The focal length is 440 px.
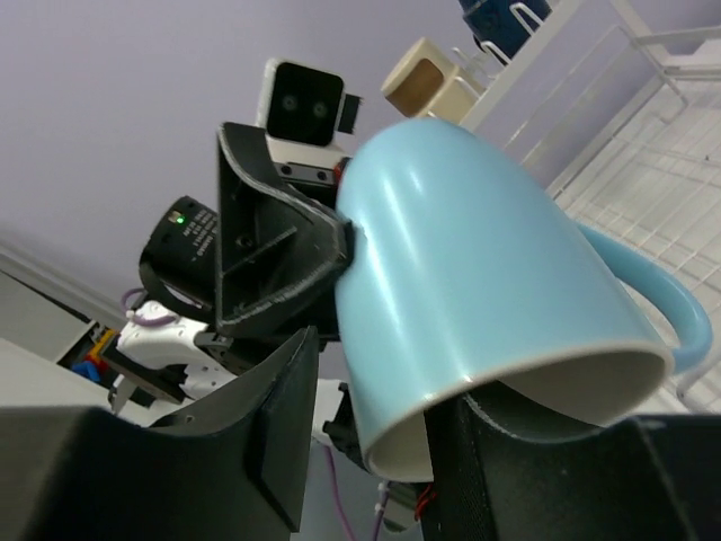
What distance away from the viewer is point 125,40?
0.576 meters

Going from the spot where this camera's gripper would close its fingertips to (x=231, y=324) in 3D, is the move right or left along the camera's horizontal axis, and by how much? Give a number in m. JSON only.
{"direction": "left", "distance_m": 0.052}

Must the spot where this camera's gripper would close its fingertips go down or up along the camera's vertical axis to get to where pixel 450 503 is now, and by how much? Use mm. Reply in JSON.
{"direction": "down", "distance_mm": 31}

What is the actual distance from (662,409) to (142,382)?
0.519 metres

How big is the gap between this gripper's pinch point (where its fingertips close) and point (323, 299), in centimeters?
5.7

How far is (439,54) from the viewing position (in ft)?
1.356

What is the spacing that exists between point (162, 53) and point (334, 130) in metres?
0.463

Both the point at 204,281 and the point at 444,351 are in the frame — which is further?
the point at 204,281

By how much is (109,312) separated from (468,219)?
0.778 m

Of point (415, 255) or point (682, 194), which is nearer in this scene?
point (415, 255)

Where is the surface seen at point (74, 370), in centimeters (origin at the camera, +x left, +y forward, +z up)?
(195.8, 291.2, -61.6)

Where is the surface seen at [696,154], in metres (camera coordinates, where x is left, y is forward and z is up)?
(-0.357, 0.477, 0.133)

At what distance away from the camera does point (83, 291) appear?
0.726 metres

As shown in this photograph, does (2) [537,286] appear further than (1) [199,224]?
No

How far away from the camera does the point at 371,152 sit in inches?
5.71

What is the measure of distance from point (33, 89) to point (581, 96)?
0.724m

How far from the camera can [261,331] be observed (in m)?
0.177

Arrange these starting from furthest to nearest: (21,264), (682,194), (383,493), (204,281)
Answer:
(21,264)
(383,493)
(682,194)
(204,281)

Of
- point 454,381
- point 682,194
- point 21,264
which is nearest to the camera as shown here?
point 454,381

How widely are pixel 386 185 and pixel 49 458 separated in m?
0.108

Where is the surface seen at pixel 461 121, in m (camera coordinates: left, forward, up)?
(-0.087, 0.418, 0.148)

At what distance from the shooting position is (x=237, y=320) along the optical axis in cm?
16.8

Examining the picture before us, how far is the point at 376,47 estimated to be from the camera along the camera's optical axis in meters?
0.585

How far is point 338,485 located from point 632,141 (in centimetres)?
65.6

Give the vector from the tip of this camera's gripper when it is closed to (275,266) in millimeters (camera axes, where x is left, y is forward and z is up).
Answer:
(34, 19, 22)

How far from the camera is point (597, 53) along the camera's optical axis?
519mm

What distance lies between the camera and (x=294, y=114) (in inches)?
9.75
